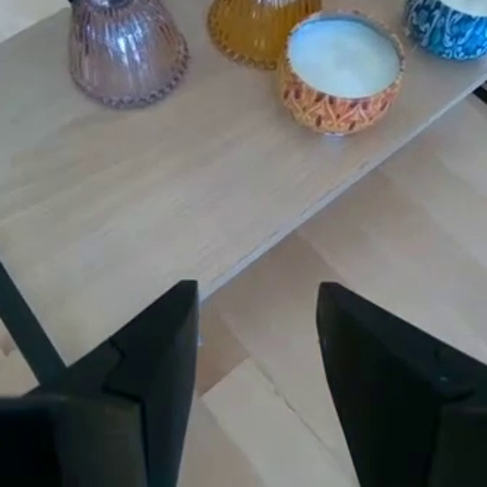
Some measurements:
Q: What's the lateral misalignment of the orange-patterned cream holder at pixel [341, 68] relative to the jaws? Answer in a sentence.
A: It's 48mm right.
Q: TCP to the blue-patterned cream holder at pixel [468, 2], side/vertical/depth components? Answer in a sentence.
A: Move the gripper 118mm right, 78mm up and 174mm forward.
